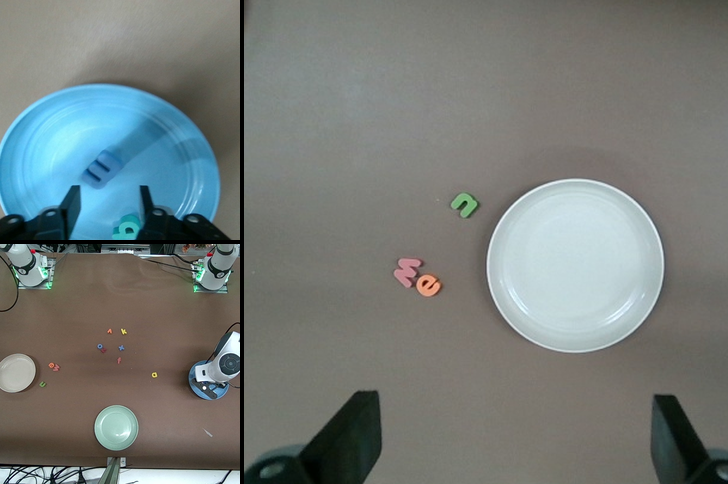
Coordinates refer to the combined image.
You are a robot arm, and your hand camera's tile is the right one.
Input: Given the gripper's current pointing direction, how far ahead of the fingertips is the beige plate @ column 574, row 263? A rough figure will do.
Output: Approx. 37 centimeters.
Input: Is the beige plate @ column 574, row 263 within 2 centimeters of the gripper's line of approach? Reply YES or NO.
Output: NO.
